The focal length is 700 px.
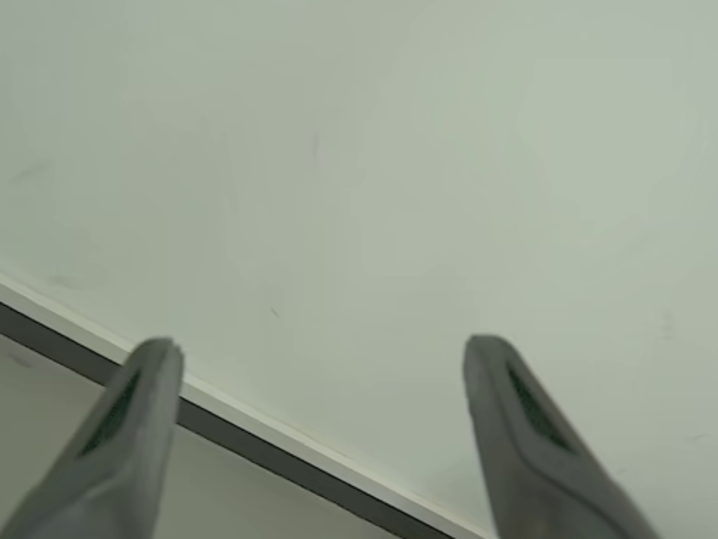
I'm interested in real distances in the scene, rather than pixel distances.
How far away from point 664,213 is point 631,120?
110 millimetres

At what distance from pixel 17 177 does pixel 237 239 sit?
222mm

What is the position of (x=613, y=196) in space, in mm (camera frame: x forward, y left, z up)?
(706, -247, 71)

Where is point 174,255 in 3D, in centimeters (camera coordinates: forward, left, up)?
(71.5, 19.1, 1.5)

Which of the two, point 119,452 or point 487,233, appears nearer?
point 119,452

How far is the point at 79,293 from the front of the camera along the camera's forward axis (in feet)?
2.41

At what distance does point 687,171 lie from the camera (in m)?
0.70

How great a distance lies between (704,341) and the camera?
0.80 metres

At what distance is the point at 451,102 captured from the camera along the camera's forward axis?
0.65m

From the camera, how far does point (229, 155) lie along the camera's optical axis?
2.179ft

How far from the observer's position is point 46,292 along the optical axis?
730 mm

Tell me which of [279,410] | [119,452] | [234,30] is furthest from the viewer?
[279,410]

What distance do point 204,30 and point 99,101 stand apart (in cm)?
11.8

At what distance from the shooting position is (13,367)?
0.73 m

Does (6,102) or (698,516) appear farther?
(698,516)

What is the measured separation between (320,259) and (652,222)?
0.33 metres

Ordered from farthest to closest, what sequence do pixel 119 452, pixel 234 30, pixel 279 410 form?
pixel 279 410 > pixel 234 30 > pixel 119 452

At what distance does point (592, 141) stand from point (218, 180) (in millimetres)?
354

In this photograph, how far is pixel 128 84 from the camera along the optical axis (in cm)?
62.3

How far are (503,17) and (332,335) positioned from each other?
0.36 meters

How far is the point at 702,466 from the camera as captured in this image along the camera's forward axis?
2.964ft

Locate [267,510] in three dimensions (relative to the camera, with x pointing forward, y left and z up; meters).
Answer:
(0.821, 0.109, -0.289)

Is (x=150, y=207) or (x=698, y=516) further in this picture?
(x=698, y=516)
